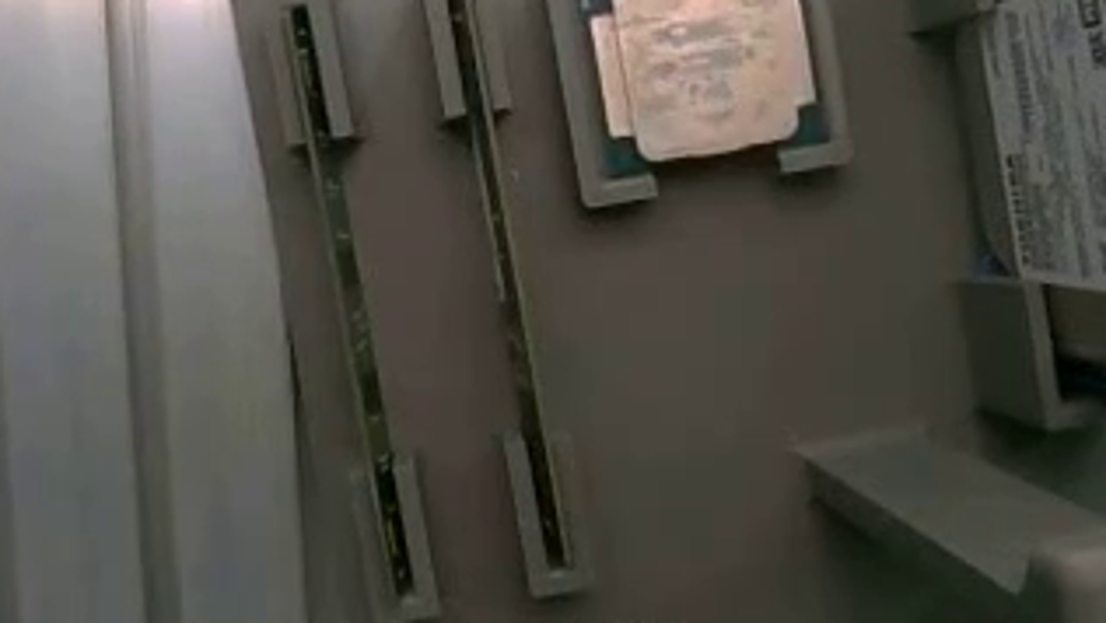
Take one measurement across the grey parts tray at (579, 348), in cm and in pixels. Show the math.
Real size ~ 16.7 cm
Opposite edges: (298, 358), (978, 246)
Apparent size = sqrt((978 - 298)**2 + (358 - 246)**2) = 689 px
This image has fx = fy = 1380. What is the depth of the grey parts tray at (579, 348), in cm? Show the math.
Distance = focal length * real size / apparent size = 1380 * 16.7 / 689 = 33.4 cm
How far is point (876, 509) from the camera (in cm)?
28.9
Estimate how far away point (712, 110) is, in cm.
31.9
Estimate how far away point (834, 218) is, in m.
0.334
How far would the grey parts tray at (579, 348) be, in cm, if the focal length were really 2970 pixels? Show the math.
Distance = focal length * real size / apparent size = 2970 * 16.7 / 689 = 72.0 cm
